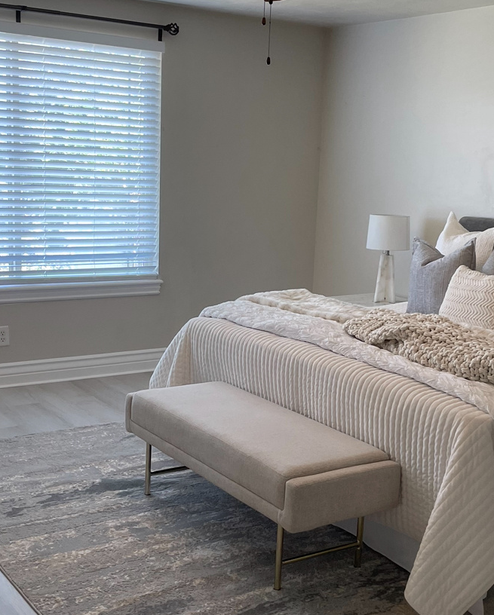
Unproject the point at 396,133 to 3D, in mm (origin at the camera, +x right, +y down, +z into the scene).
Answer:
(989, -1155, 5635)

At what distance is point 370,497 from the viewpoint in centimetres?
281

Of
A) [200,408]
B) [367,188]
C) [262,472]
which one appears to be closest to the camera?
[262,472]

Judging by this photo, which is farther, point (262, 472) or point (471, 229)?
point (471, 229)

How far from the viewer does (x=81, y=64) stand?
5.26 m

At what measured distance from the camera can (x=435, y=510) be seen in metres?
2.63

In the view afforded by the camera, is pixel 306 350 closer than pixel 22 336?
Yes

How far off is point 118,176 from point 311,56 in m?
1.71

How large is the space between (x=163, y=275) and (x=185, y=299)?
25cm

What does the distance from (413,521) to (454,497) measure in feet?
0.92

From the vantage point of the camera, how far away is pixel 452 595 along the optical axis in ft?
8.44

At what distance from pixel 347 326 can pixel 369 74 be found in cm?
281

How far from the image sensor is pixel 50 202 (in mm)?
5290

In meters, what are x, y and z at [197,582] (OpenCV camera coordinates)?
(-0.17, 0.94, 2.89)

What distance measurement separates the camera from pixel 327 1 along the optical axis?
5057 mm

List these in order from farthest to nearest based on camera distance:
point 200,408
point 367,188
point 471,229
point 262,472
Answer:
point 367,188 > point 471,229 > point 200,408 > point 262,472

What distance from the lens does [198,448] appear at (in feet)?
10.3

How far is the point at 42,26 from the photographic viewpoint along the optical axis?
504 centimetres

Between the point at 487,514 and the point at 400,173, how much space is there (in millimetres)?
3377

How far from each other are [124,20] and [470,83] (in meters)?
2.16

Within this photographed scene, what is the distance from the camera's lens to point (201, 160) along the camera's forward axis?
5758 millimetres

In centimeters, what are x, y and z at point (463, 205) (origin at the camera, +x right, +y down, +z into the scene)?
(133, -63, 521)

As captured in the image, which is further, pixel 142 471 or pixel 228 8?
pixel 228 8
